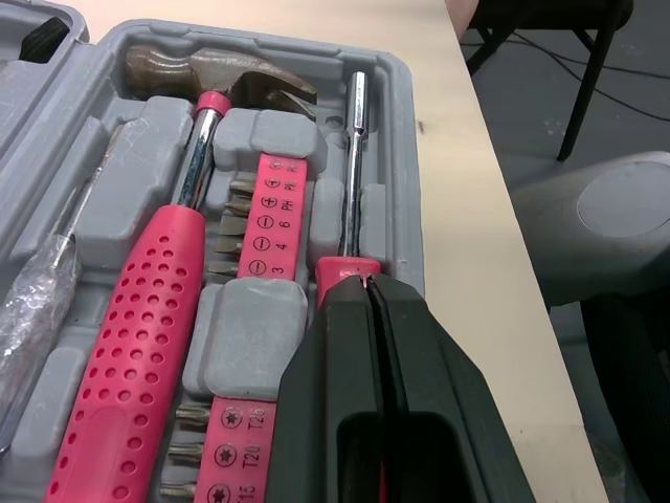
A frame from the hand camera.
Find the depth of the pink-handled hammer at (178, 283).
[a] 105 mm
[b] 214 mm
=> a
110 mm — is the screwdriver at (354, 157) closer than that to the camera?
[a] No
[b] Yes
=> a
what is distance between the screwdriver at (354, 157) and the pink bit strip at (262, 221)
[a] 44 mm
[b] 31 mm
=> a
